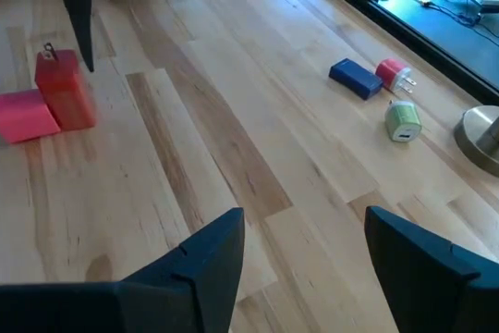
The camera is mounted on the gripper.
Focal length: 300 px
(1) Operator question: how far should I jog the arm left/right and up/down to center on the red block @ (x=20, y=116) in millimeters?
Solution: Adjust 228 mm to the left and 8 mm up.
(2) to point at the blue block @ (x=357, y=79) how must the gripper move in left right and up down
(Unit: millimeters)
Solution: The offset is 80 mm to the right and 25 mm up.
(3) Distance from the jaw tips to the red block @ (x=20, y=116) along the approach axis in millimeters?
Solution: 147 mm forward.
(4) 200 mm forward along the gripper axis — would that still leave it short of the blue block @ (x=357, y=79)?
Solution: yes
